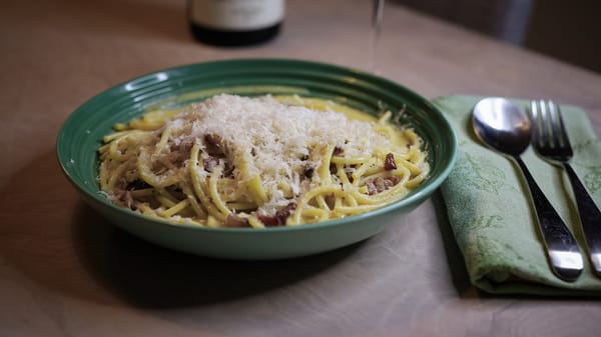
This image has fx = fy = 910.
What's the camera's distance to the bacon piece at [277, 216]?
A. 48.7 cm
B. 138.5 cm
C. 82.1 cm

A.

Find the distance between the spoon bowl at [502, 125] and the bacon piece at [277, 216].
A. 20.0 cm
B. 13.7 cm

A.

the spoon bowl at [502, 125], width
A. 8.8 cm
B. 4.5 cm

B.

